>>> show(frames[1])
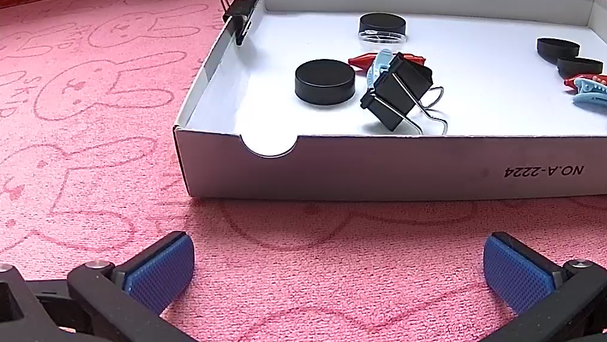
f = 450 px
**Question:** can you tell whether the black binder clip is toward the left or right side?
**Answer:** right

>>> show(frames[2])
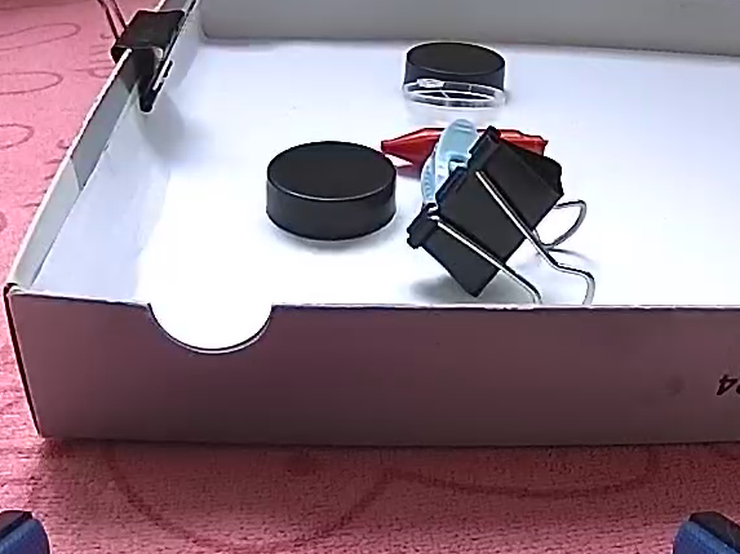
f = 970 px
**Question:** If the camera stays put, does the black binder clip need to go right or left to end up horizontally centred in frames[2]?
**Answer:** left

